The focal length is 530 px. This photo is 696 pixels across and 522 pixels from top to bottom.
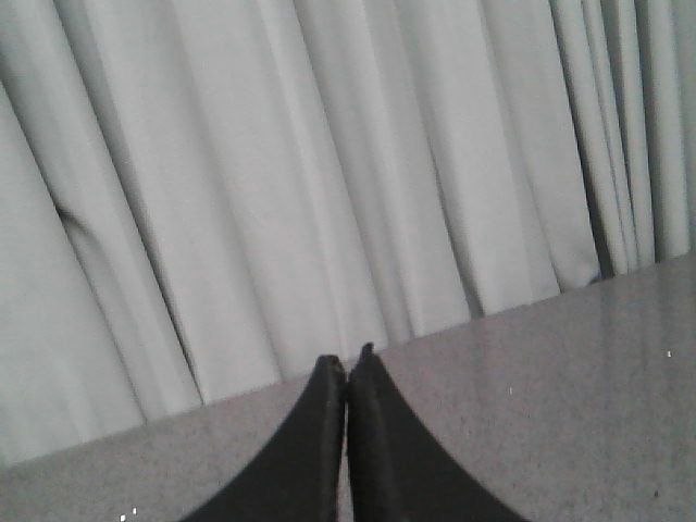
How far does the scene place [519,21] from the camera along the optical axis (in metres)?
0.76

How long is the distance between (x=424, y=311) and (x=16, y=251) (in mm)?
508

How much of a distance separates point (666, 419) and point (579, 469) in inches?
4.35

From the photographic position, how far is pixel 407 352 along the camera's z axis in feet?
2.38

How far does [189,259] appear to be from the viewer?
2.128 feet

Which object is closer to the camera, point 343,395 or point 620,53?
point 343,395

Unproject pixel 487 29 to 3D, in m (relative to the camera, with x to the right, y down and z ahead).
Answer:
(0.189, -0.284, 0.733)

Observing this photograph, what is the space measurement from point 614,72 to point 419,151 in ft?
1.16

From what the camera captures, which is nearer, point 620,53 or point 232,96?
point 232,96

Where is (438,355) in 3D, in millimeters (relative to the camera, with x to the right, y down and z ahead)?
(118, 152, 704)

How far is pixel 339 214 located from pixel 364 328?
165mm

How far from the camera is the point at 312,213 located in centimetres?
68.6

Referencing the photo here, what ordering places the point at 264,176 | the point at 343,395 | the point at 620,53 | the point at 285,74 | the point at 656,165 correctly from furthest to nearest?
1. the point at 656,165
2. the point at 620,53
3. the point at 264,176
4. the point at 285,74
5. the point at 343,395

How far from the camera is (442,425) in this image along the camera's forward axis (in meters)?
0.56

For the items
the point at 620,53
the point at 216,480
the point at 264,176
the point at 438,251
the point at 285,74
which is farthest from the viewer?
the point at 620,53

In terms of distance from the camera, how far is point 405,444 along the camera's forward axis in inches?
3.08

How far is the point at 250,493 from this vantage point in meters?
0.07

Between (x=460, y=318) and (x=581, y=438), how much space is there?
0.30 m

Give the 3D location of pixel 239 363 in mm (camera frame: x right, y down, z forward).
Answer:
(-141, 161, 695)

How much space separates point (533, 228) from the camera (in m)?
0.79

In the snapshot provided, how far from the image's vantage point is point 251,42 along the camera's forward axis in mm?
645

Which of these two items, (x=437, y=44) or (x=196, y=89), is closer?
(x=196, y=89)

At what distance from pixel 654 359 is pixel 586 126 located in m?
0.37
